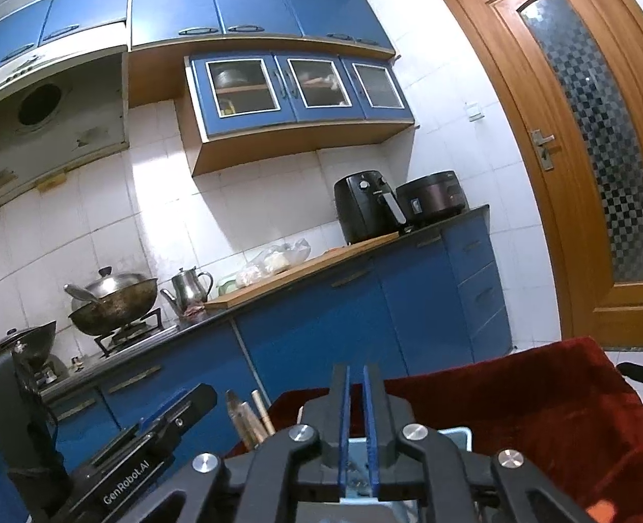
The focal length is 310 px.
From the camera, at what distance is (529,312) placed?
129.3 cm

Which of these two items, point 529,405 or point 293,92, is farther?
point 293,92

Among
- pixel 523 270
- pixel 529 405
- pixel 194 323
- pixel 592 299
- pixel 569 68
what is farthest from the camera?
pixel 523 270

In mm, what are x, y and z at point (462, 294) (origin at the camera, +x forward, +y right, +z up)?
(1198, 583, -129)

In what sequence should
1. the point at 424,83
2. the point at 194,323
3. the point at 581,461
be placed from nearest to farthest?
the point at 581,461 < the point at 194,323 < the point at 424,83

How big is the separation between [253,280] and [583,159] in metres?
1.357

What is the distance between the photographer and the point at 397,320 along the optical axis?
996 mm

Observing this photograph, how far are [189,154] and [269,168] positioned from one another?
38.8cm

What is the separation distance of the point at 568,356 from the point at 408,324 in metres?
0.712

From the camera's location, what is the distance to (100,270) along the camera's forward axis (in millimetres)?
785

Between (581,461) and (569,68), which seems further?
(569,68)

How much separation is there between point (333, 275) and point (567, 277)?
1.077m

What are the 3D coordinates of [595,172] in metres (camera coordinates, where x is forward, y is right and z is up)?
(0.856, 1.079, 0.403)

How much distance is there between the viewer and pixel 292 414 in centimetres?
49.6

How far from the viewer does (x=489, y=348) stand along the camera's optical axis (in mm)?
1275

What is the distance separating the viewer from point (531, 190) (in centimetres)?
113.4

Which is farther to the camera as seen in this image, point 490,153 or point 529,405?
point 490,153

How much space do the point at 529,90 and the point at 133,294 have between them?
1.631m

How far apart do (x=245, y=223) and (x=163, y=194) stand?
1.246 ft

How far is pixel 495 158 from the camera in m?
1.231

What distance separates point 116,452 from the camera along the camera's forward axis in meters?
0.158

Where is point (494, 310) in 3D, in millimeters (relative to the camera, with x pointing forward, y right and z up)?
(1323, 825, -221)

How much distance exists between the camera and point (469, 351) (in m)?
1.188
